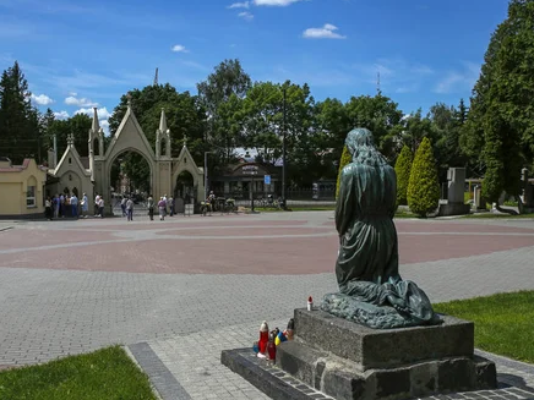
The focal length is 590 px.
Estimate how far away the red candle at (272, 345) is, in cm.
661.3
